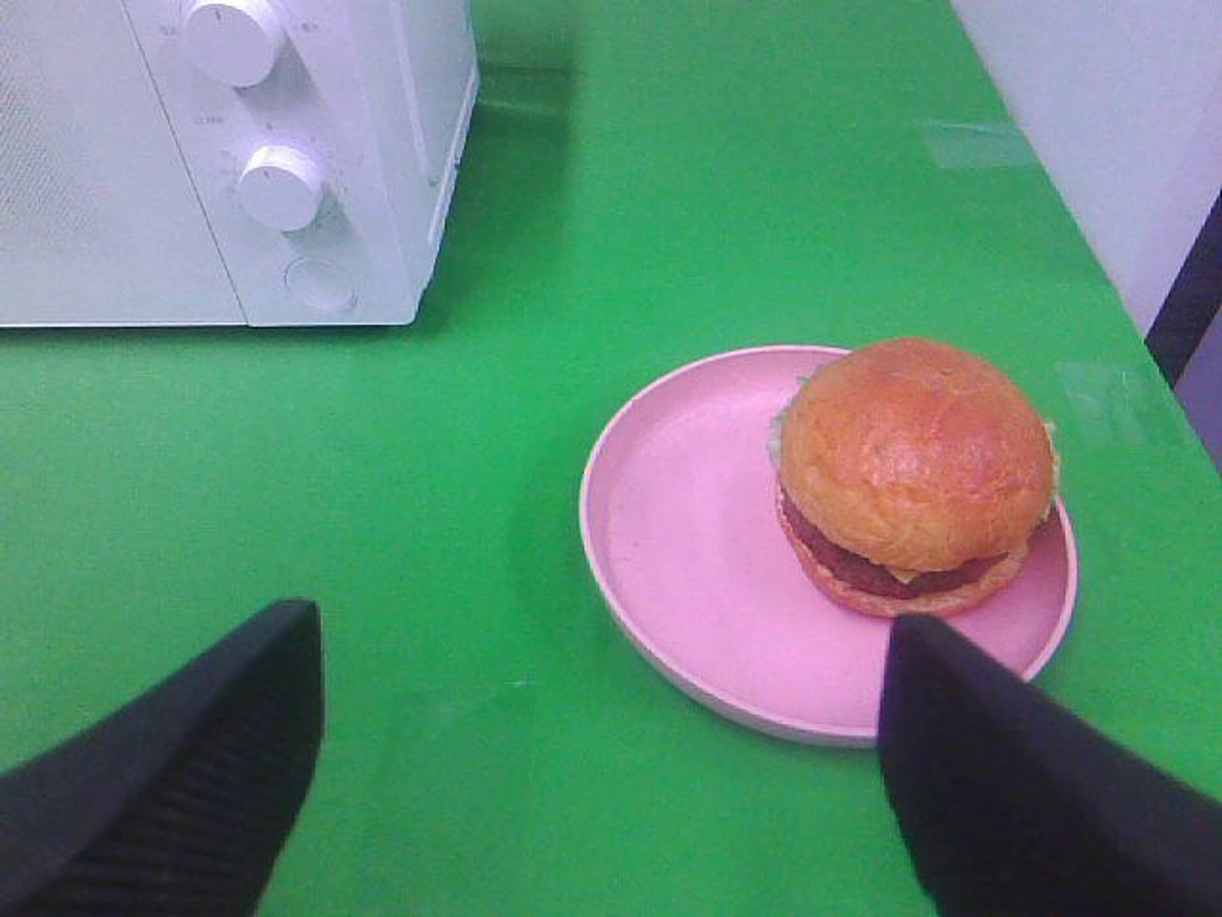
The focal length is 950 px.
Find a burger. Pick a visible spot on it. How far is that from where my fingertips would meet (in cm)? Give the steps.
Where the fingertips would meet: pixel (612, 670), depth ≈ 12.0 cm
Burger: pixel (915, 469), depth ≈ 33.4 cm
Ahead = object depth − fingertip depth = 33.4 − 12.0 = 21.4 cm
Right of the fingertips ≈ 10.6 cm
Down from the fingertips ≈ -1.5 cm
Distance = √(ahead² + right² + down²) = √(21.4² + 10.6² + (-1.5)²) = 23.9 cm
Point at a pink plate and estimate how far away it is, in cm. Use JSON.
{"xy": [688, 554], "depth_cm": 42.3}
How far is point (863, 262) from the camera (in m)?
0.568
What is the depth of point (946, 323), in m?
0.529
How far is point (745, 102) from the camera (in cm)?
70.0
